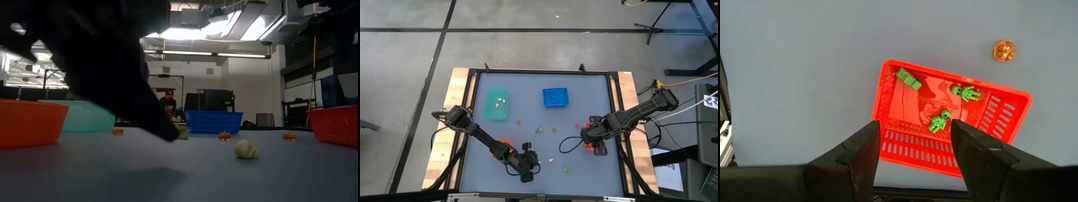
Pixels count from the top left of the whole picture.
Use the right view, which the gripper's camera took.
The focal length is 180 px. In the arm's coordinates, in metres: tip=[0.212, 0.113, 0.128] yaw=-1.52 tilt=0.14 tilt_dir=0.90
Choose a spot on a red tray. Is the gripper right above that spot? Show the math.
Red tray: pixel (894, 113)
Going straight down, the gripper lands at: (917, 90)
Error right in the image ≈ -0.030 m
Error up in the image ≈ -0.034 m
Image right, in the arm's axes = (cos(yaw), sin(yaw)) = (cos(-1.52), sin(-1.52)) = (0.051, -0.999)
Image up, in the arm's axes = (-sin(yaw), cos(yaw)) = (0.999, 0.051)
Move = error right * image right + error up * image up = -0.030 * (0.051, -0.999) + (-0.034) * (0.999, 0.051) = (-0.035, 0.028) m
Target = tip + move = (0.212, 0.113) + (-0.035, 0.028) = (0.177, 0.141) m
Distance to move = sqrt((-0.035)^2 + 0.028^2) = 0.045 m
Lined up (within 0.02 m)? 0.045 >= 0.02, so no
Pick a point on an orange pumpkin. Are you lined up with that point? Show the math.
Orange pumpkin: pixel (1005, 51)
Going straight down, the gripper lands at: (917, 90)
Error right in the image ≈ 0.101 m
Error up in the image ≈ 0.047 m
Image right, in the arm's axes = (cos(yaw), sin(yaw)) = (cos(-1.52), sin(-1.52)) = (0.051, -0.999)
Image up, in the arm's axes = (-sin(yaw), cos(yaw)) = (0.999, 0.051)
Move = error right * image right + error up * image up = 0.101 * (0.051, -0.999) + 0.047 * (0.999, 0.051) = (0.052, -0.099) m
Target = tip + move = (0.212, 0.113) + (0.052, -0.099) = (0.264, 0.014) m
Distance to move = sqrt(0.052^2 + (-0.099)^2) = 0.112 m
Lined up (within 0.02 m)? 0.112 >= 0.02, so no
